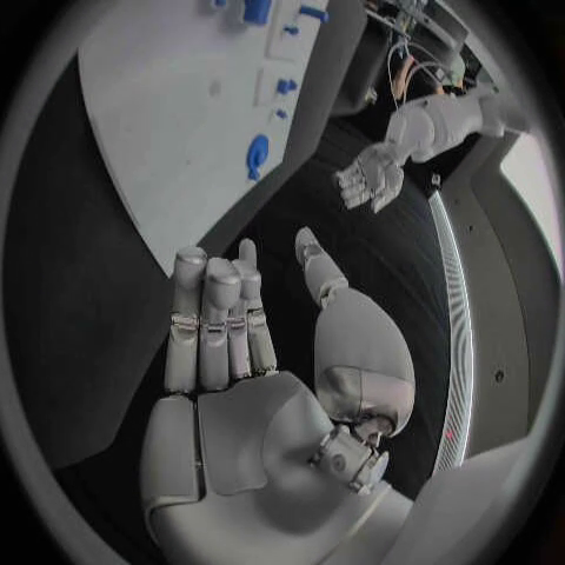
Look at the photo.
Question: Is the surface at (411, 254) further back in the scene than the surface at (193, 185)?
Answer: Yes.

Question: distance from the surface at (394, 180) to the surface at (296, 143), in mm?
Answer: 339 mm.

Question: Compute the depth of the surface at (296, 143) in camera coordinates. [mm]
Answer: 463 mm.

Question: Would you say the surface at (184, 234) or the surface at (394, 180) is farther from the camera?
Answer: The surface at (394, 180).

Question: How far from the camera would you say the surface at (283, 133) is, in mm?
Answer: 339 mm.

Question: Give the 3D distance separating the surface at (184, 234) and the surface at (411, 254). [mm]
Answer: 1580 mm.

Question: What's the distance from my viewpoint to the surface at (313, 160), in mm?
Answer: 1241 mm.

